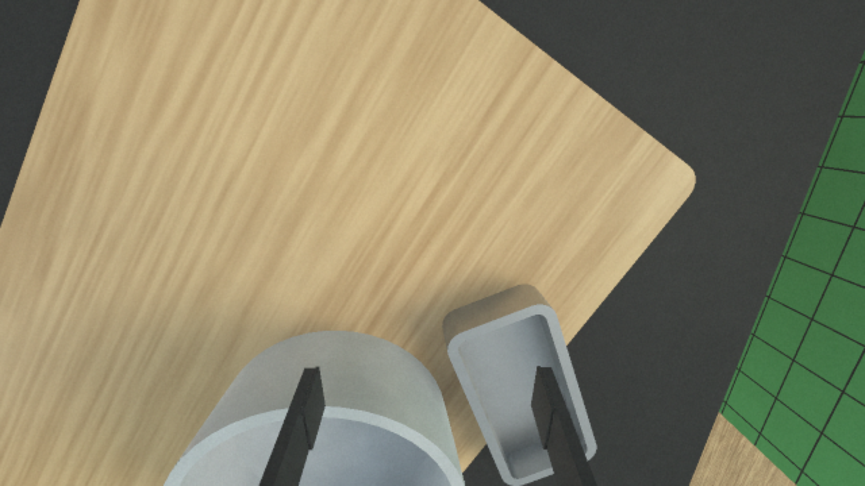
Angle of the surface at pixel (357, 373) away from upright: 3°
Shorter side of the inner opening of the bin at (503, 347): 0.042 meters
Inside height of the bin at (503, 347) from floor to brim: 0.016 meters
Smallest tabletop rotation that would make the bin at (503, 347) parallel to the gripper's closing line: 69°
